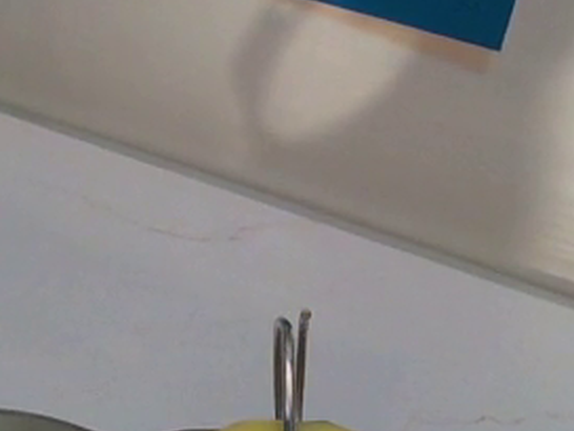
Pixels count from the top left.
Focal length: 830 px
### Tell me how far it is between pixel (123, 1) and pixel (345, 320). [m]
0.27 metres.

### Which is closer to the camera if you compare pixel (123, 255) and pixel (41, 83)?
Pixel (123, 255).

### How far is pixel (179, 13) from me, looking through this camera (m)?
0.54 metres.

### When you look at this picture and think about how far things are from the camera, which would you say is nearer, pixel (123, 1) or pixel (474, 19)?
Pixel (474, 19).

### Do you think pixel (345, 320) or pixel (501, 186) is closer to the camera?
Pixel (345, 320).

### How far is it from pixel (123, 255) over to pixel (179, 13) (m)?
0.17 metres.

